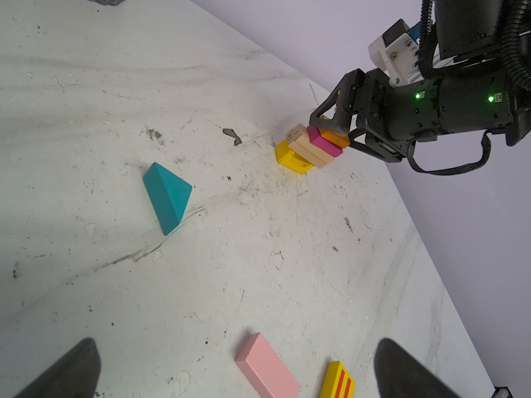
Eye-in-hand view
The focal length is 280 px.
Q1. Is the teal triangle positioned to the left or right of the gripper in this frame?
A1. Left

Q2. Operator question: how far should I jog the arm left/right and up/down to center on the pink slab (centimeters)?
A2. Right: 2.7 cm, down: 14.6 cm

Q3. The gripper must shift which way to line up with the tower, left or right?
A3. Right

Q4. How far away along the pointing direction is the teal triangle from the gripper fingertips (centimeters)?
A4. About 15.4 cm

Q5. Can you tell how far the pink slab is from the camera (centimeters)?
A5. About 23.8 cm

